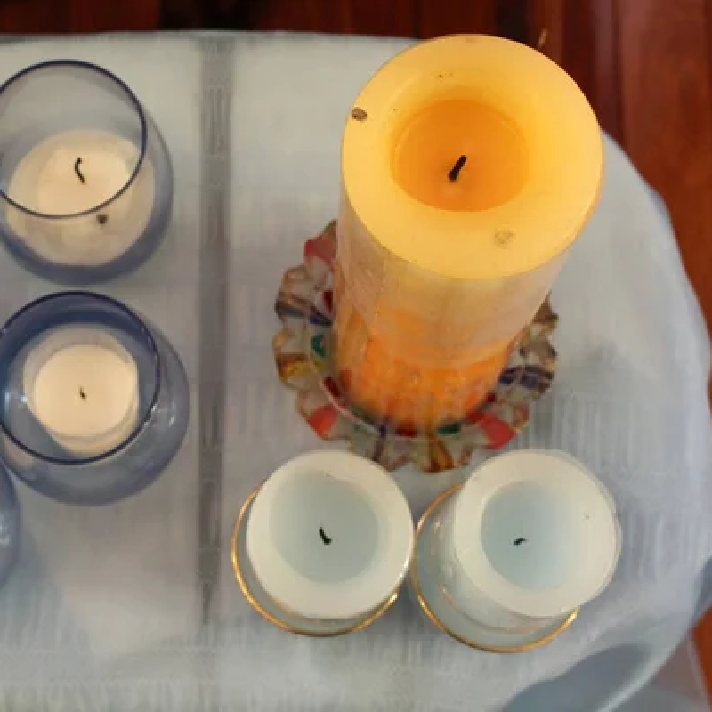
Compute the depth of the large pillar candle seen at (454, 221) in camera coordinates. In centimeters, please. Its depth is about 44.4 cm.
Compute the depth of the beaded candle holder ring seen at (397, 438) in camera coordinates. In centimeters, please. Its depth is about 56.4 cm.
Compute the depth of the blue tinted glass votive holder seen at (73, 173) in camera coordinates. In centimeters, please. Its depth is about 57.8 cm.
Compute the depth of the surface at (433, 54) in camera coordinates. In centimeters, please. Its depth is about 46.5 cm.
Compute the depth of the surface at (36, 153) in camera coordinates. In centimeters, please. Its depth is about 58.5 cm.
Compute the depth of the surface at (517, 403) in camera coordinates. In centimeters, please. Its depth is about 56.7 cm.
